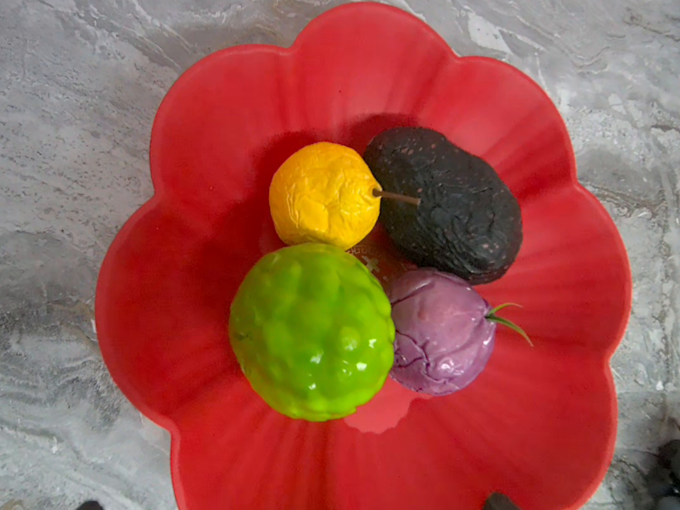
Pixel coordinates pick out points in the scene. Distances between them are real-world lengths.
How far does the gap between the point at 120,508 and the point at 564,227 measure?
26.3cm

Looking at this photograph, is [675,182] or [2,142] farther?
[675,182]

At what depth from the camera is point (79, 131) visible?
0.677 ft

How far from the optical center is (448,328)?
0.20 metres

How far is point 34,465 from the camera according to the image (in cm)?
17.6

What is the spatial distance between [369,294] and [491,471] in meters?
0.12

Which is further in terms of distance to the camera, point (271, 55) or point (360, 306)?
point (271, 55)

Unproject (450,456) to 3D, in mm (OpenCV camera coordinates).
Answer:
(56, 98, 227)

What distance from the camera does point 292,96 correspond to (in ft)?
0.69

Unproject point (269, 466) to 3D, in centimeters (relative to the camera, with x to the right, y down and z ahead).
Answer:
(-3.3, 9.2, 19.2)

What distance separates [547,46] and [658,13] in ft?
0.38

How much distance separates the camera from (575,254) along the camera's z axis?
0.25m

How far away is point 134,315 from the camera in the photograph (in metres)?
0.16

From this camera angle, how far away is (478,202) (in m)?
0.21

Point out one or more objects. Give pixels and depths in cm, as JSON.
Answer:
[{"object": "crinkled yellow-orange round fruit", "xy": [321, 189], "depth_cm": 19.3}, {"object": "bumpy bright green plastic fruit", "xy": [311, 331], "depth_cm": 15.8}, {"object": "small purple fruit", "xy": [440, 331], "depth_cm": 19.5}]

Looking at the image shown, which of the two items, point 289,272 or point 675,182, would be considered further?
point 675,182

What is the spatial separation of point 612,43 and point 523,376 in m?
0.25

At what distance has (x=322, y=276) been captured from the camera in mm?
168
